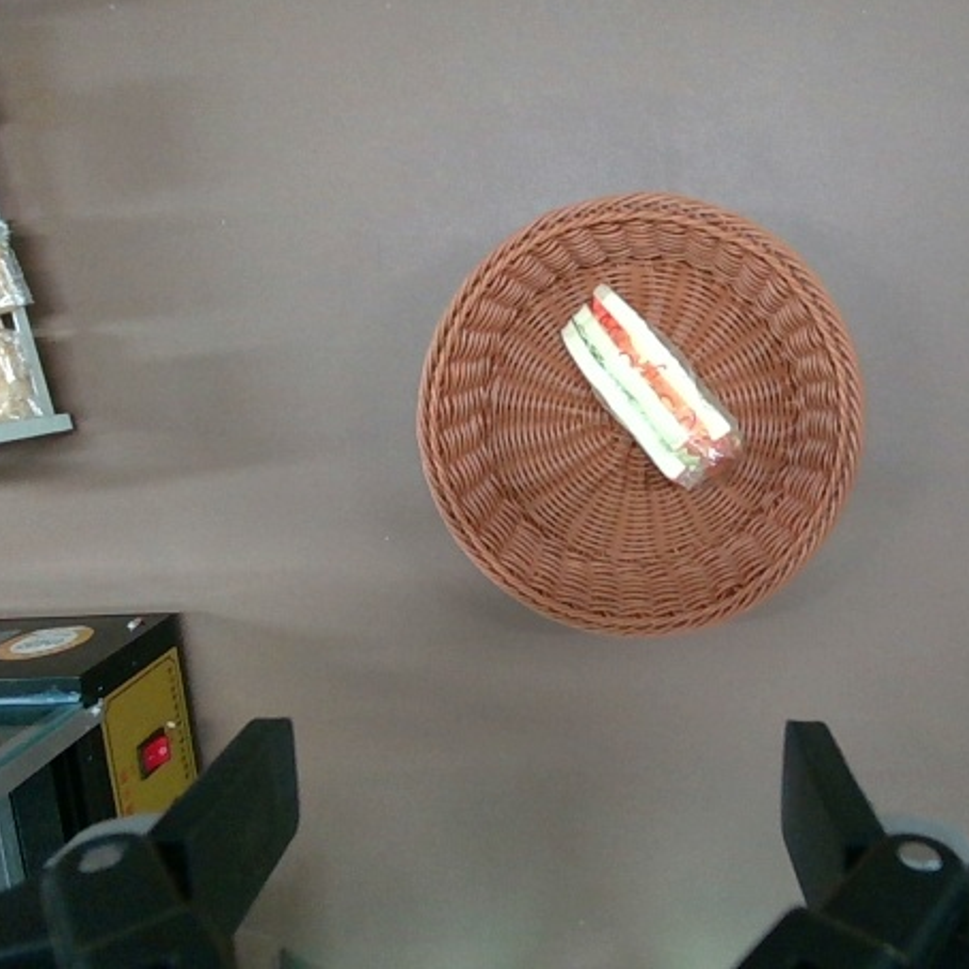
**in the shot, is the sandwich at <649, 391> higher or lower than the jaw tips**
higher

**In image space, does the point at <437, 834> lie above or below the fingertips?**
below

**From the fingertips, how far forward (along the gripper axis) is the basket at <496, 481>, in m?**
0.433

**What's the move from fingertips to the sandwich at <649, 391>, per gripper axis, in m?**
0.039 right, 0.042 up, 0.344 forward

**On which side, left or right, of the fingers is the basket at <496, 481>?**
left

